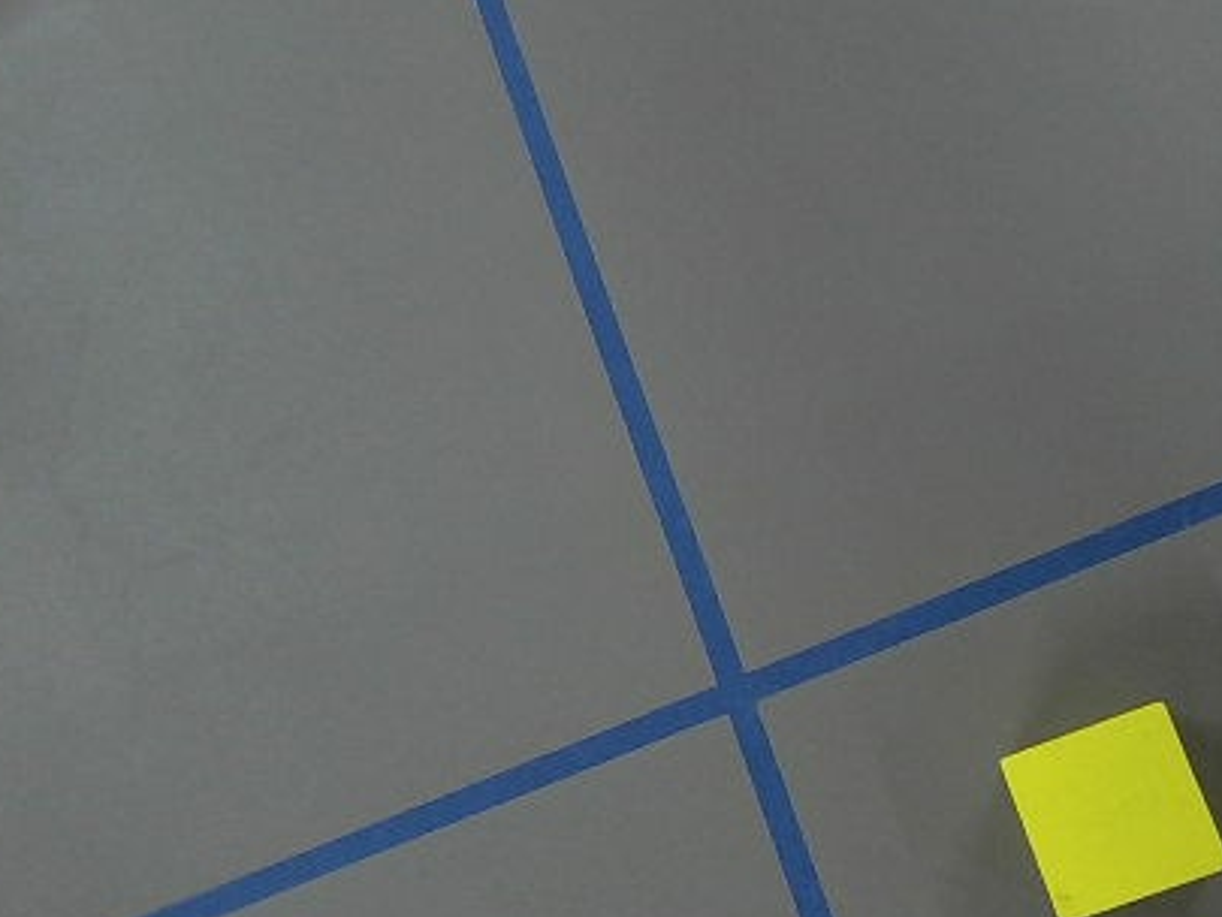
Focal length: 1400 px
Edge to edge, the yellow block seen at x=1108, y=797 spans five centimetres.
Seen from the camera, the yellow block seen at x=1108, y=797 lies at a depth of forty centimetres.
